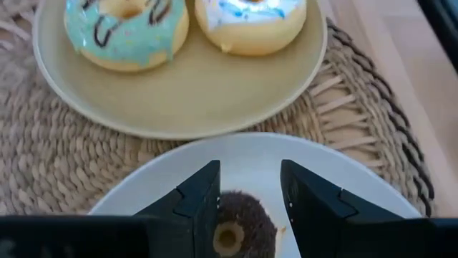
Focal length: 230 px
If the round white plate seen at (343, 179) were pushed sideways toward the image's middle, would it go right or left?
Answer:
left
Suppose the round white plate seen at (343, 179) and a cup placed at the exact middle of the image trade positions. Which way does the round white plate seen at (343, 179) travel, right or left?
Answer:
left
